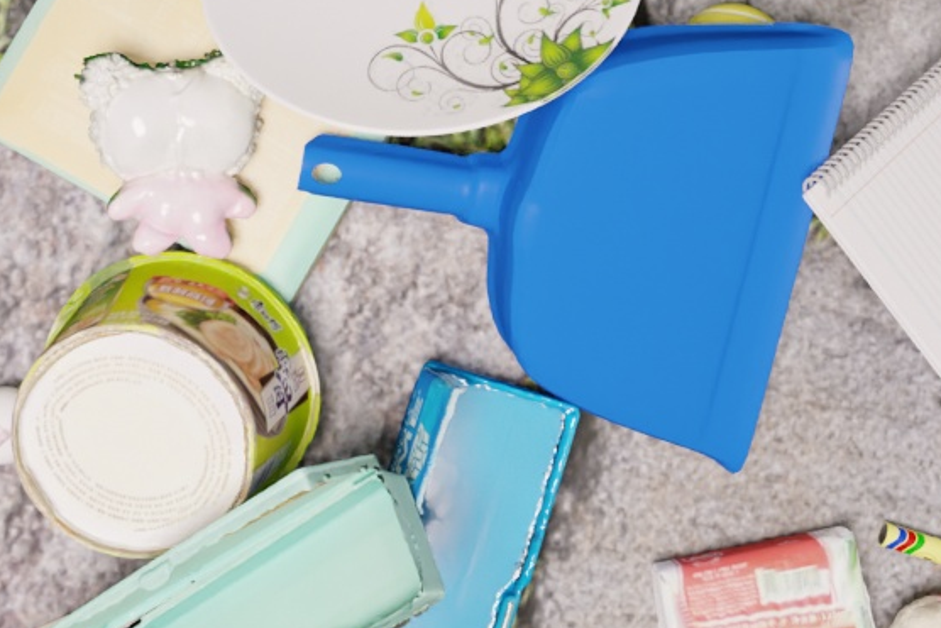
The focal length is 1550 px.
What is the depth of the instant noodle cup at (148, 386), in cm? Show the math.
Endpoints: (13, 405), (321, 404)
True size ≈ 15.3 cm
Size in pixels = √((321 - 13)² + (405 - 404)²) = 308 px
Depth = focal length · true size / size in pixels = 1550 · 15.3 / 308 = 77.0 cm
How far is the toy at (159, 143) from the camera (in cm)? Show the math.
Endpoints: (214, 52), (214, 258)
True size ≈ 10.4 cm
Size in pixels = 258 - 52 = 206 px
Depth = focal length · true size / size in pixels = 1550 · 10.4 / 206 = 78.3 cm
